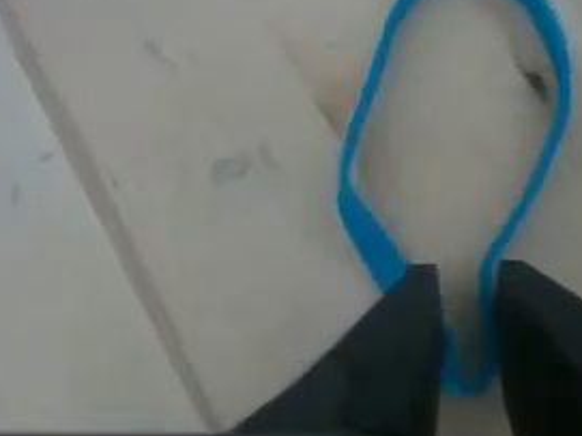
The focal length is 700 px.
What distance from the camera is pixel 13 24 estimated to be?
14.5 centimetres

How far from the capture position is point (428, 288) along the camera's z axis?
93mm

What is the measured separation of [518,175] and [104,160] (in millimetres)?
75

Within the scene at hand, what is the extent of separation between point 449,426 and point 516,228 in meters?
0.033

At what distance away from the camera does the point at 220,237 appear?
125 millimetres

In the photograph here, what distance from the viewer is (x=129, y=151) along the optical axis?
0.133m

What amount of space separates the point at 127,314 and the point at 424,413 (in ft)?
0.237

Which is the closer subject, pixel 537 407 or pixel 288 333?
pixel 537 407

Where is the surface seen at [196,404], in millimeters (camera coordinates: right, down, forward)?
(-15, 31, 122)

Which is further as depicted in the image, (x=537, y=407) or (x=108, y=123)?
(x=108, y=123)

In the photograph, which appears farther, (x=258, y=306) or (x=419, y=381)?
(x=258, y=306)

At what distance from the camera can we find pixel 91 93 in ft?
0.451

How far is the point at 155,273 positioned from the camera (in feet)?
0.419

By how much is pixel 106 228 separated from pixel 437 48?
0.220 ft

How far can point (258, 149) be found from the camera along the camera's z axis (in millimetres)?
126

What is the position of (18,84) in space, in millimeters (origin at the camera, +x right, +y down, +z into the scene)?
(-52, -26, 142)

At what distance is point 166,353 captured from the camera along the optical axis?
125 millimetres
